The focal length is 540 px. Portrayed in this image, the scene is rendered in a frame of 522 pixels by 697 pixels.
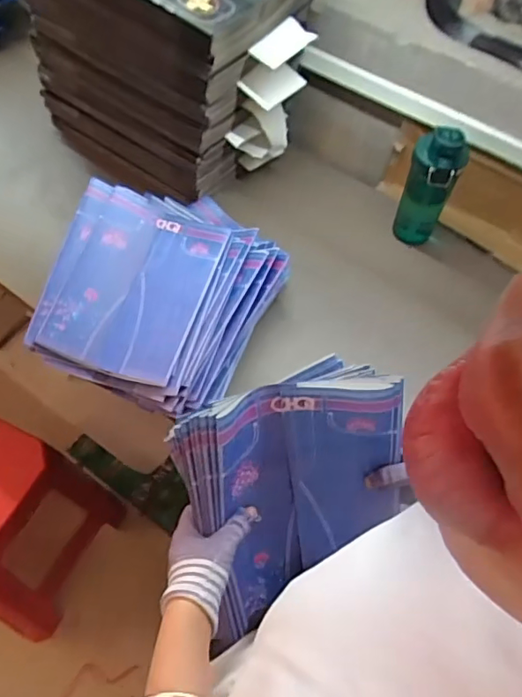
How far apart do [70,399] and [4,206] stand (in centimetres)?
70.4

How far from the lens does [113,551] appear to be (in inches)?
56.13

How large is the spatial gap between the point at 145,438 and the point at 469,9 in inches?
49.55

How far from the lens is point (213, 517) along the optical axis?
0.52 meters

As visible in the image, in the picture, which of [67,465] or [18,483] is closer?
[18,483]

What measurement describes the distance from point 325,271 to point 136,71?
45.4cm

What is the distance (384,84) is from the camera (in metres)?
0.94

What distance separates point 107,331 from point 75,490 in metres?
0.58

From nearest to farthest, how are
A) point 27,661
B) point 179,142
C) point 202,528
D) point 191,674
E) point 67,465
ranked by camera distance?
point 191,674, point 202,528, point 179,142, point 67,465, point 27,661

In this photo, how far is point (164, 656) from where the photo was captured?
445 millimetres

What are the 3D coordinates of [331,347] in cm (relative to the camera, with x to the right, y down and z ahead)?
(11.3, -0.2, 87.1)

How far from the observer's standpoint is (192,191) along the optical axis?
1.00 metres

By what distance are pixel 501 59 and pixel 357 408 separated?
0.68m

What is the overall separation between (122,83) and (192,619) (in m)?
0.86

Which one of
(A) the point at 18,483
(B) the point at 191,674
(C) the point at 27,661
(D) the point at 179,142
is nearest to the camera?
(B) the point at 191,674

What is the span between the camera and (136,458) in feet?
5.14

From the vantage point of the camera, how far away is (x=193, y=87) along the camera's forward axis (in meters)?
0.84

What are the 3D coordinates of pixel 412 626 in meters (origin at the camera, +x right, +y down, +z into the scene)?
(0.061, 0.112, 0.217)

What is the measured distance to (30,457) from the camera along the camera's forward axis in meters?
1.06

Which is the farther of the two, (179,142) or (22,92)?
(22,92)

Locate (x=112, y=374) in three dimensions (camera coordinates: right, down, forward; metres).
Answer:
(-0.211, 0.037, 0.771)

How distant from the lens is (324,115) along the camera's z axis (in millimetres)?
1293

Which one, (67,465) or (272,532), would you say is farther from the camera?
(67,465)
